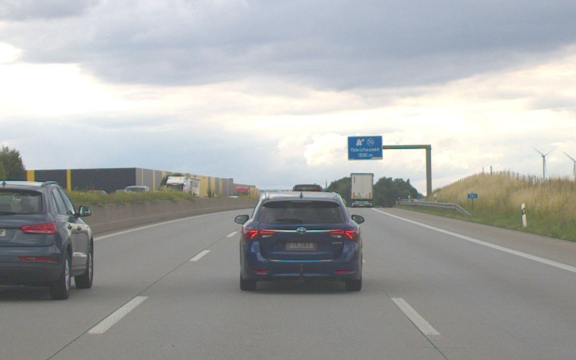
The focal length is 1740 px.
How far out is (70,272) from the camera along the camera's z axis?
22.0 metres

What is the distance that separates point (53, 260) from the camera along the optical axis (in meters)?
20.6

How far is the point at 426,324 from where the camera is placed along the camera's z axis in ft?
63.0

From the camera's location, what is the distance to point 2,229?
20386 millimetres

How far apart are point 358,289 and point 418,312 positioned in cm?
437

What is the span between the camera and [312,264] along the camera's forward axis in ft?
74.5

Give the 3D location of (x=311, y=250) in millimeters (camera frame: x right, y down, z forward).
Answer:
(310, 924, 22938)

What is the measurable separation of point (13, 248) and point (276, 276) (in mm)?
3881

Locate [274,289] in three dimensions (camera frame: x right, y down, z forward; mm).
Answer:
(-192, 1582, 25305)

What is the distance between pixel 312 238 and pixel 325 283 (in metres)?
0.60

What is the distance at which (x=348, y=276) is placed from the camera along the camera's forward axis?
2276 centimetres

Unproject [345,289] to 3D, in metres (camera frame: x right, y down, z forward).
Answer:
(0.85, 1.58, 25.35)

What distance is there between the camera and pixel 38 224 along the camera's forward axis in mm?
20444

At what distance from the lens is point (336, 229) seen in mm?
22860

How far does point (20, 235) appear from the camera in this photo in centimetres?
2042
